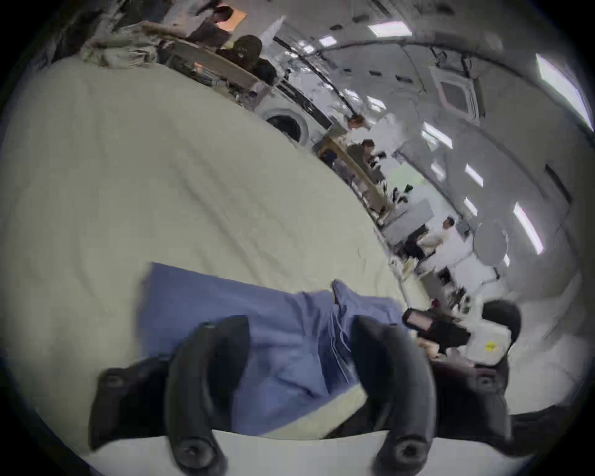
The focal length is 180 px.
camera range to the spot at [204, 307] ... 123 mm
range to the spot at [314, 209] ... 439 mm
camera-to-spot at [227, 271] distance ... 164 mm
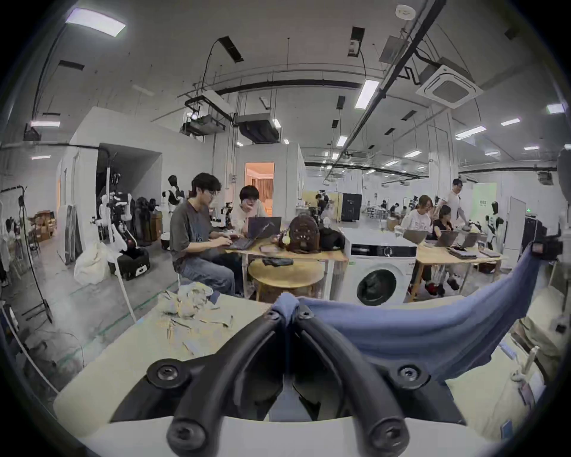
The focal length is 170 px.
camera range to the spot at [263, 114] ... 4168 mm
range to the spot at [322, 231] ... 1335 mm
camera-to-spot at [202, 109] distance ... 3932 mm
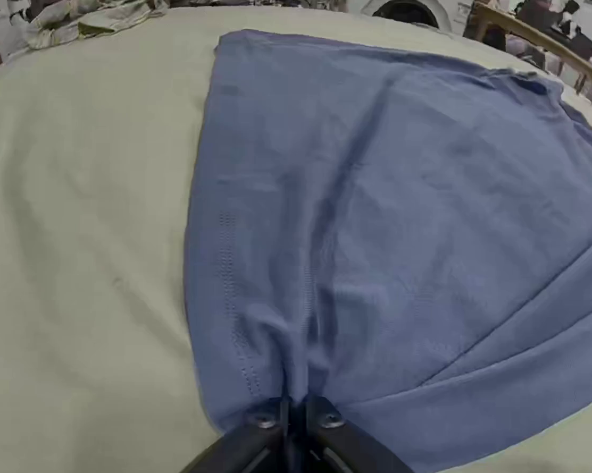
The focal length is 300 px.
camera range to the spot at [75, 199] ... 145 mm
range to the spot at [82, 377] ... 93 mm
camera-to-spot at [251, 211] distance ... 179 mm
